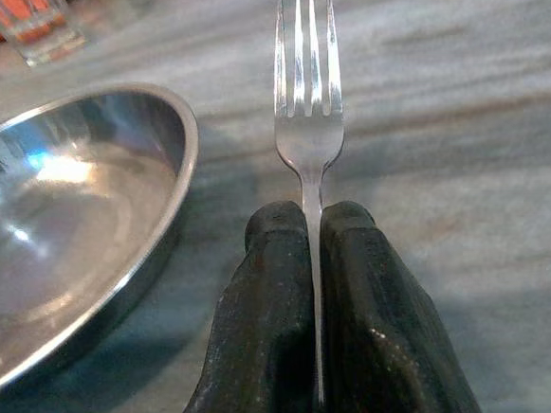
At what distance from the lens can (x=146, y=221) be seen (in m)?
0.147

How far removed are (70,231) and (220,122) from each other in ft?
0.270

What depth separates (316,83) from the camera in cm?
14.9

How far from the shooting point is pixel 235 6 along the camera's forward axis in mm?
301

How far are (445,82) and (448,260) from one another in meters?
0.091

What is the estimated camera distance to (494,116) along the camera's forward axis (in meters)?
0.142

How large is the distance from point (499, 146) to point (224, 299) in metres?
0.115

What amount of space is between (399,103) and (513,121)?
0.043 meters

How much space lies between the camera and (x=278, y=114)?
0.142m

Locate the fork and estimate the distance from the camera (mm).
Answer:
[309, 140], 134 mm

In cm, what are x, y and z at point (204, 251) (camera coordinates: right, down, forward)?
(-2.5, 1.6, 13.5)

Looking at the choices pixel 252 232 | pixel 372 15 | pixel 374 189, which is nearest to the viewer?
pixel 252 232

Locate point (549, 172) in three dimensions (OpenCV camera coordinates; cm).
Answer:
(8.7, -1.1, 12.0)

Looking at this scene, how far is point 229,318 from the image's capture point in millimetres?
62

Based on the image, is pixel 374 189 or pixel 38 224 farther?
pixel 38 224

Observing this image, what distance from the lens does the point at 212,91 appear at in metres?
0.213

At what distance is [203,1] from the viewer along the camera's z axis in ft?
1.090

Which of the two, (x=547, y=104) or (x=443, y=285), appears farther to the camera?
(x=547, y=104)
